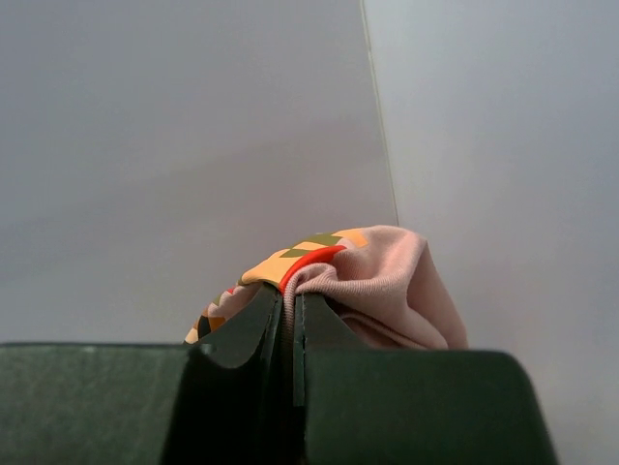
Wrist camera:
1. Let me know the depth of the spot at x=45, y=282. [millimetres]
roughly 347 millimetres
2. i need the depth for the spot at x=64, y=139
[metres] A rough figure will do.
roughly 0.33 metres
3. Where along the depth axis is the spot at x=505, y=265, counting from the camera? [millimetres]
roughly 288 millimetres
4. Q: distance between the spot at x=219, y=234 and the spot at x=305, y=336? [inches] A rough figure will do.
roughly 12 inches
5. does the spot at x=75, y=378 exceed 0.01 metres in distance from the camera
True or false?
true
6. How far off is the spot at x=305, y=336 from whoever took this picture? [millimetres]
roughly 81 millimetres
